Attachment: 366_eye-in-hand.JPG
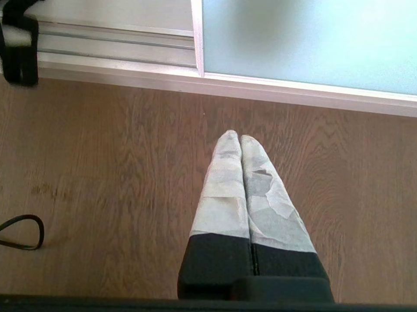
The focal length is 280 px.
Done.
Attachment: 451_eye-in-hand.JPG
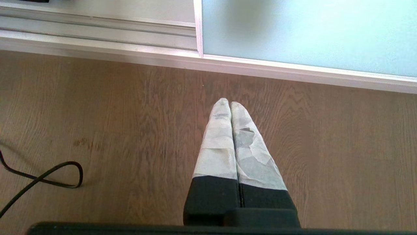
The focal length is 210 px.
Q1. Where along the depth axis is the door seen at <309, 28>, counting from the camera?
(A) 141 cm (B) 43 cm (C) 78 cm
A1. (B)

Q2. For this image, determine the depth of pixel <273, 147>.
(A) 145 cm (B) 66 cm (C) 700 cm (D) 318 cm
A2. (B)

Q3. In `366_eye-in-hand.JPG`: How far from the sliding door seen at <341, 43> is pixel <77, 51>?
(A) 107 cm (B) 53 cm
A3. (B)

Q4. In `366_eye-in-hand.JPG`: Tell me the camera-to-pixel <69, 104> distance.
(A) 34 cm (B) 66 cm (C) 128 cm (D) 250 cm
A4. (B)

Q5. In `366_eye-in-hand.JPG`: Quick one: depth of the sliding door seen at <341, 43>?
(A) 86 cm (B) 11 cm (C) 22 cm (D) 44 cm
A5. (D)

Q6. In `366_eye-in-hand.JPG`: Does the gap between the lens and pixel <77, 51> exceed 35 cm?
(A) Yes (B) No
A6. (A)

